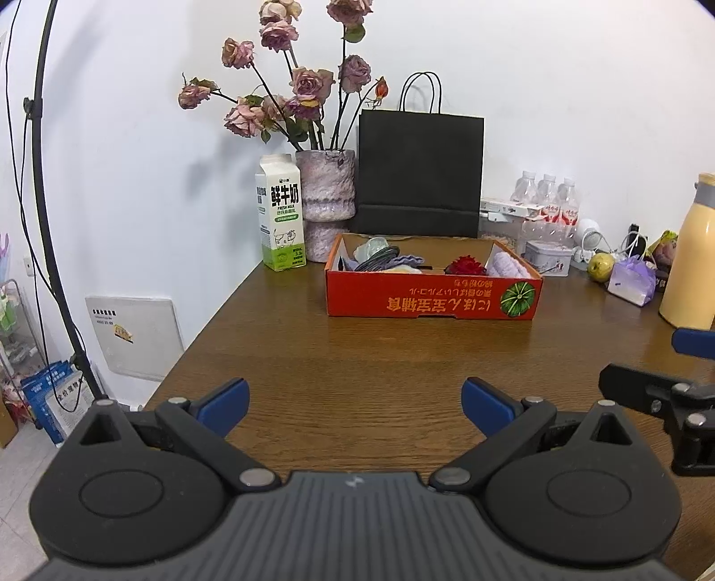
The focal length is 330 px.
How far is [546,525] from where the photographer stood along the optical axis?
0.040m

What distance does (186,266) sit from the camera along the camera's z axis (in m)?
0.849

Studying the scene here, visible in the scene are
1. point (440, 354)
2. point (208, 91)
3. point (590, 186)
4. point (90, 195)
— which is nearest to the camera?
point (440, 354)

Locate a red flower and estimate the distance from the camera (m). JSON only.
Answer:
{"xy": [465, 266], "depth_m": 0.509}

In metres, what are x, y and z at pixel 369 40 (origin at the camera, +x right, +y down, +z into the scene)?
(0.030, -0.588, 0.600)

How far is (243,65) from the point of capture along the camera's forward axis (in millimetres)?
489

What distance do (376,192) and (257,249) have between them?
1.146 ft

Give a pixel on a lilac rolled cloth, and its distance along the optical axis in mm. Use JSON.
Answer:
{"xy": [507, 267], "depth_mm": 476}

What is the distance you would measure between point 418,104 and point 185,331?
908mm

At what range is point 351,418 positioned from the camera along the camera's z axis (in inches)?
11.94

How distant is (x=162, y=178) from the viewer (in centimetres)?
74.7

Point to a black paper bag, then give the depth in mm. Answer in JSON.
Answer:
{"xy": [420, 170], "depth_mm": 625}

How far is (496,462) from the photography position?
6.3cm

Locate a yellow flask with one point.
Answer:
(691, 255)

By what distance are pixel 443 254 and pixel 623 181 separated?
2.053ft

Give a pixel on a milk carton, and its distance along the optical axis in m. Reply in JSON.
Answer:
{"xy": [280, 212], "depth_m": 0.623}

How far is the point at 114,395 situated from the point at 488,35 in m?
1.771

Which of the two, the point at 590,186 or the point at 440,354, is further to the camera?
the point at 590,186

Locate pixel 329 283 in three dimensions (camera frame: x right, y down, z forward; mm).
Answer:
(-37, -19, 461)

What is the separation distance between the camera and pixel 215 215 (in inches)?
31.03

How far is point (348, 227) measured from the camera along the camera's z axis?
695 millimetres

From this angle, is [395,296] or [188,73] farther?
[188,73]

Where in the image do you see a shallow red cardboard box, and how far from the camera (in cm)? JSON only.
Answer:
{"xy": [431, 302], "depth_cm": 46.8}
